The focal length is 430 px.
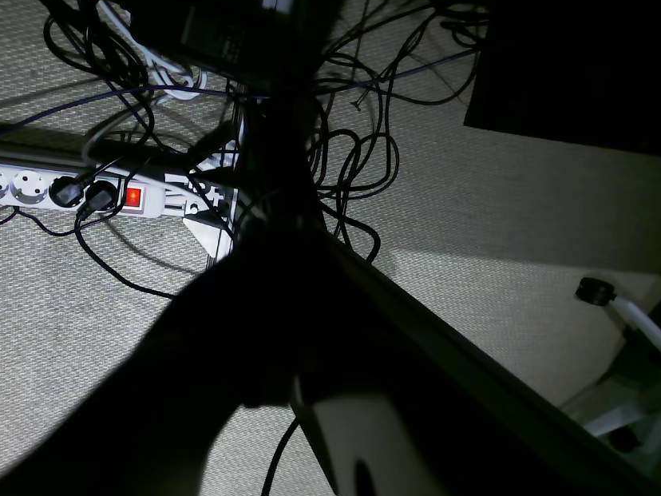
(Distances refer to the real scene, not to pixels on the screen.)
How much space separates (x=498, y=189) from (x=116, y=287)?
0.604 metres

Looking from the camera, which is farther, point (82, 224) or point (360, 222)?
point (360, 222)

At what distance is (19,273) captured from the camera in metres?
0.482

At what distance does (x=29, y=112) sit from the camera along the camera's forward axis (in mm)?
451

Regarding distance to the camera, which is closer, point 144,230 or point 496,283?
point 144,230

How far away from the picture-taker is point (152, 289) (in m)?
0.552

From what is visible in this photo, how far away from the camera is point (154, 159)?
18.83 inches

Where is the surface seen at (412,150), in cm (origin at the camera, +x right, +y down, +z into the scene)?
(11.8, -14.4, 66.7)

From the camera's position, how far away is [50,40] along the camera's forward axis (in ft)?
1.432

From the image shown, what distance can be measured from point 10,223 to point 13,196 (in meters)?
0.058

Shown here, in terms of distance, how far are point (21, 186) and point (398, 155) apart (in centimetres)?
49.3

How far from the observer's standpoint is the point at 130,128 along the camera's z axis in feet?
1.589

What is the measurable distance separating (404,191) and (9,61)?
540mm

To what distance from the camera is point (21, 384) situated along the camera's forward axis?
0.533m

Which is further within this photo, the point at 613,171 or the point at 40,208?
the point at 613,171

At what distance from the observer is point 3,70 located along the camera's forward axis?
1.424 ft

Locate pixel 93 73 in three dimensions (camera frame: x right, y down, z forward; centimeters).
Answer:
(-26.8, -19.7, 46.1)
